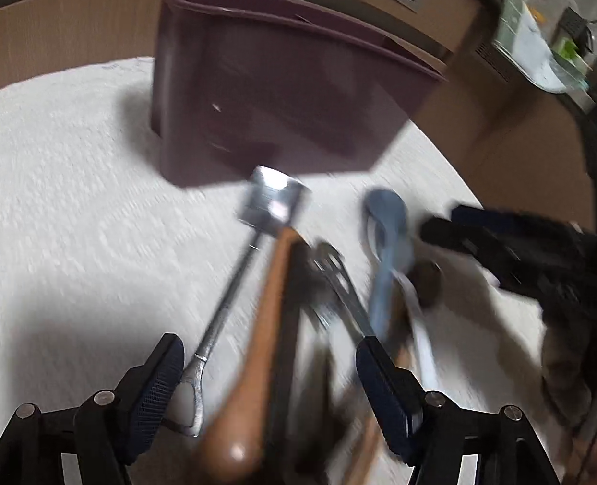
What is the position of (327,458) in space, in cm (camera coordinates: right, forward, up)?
(1.5, 10.3, -9.3)

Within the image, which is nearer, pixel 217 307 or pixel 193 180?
pixel 217 307

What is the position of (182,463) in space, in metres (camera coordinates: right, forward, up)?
(-0.043, 0.084, -0.086)

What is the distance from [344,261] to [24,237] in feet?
0.591

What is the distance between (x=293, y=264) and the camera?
147 mm

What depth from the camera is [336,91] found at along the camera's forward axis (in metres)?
0.138

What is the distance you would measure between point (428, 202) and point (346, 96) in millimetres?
150

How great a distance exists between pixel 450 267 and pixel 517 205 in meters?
0.715

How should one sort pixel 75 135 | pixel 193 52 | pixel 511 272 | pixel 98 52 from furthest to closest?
1. pixel 98 52
2. pixel 75 135
3. pixel 511 272
4. pixel 193 52

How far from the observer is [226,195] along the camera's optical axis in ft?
0.543

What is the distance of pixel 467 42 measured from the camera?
38.1 centimetres

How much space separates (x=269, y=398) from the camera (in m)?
0.106

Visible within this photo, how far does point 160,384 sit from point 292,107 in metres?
0.134

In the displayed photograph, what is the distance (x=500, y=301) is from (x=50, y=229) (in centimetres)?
34.1

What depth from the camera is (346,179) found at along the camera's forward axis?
0.220 metres

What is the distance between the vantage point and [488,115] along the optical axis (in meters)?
0.639

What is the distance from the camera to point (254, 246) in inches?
6.06

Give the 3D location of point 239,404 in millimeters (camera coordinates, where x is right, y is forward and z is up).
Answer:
(-22, 101, -63)

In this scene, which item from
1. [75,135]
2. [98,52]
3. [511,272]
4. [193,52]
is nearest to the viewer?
[193,52]

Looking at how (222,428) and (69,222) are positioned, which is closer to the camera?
(222,428)

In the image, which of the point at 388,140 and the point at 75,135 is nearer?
the point at 75,135

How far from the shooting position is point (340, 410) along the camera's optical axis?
0.119 metres

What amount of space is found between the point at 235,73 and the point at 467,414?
145 millimetres
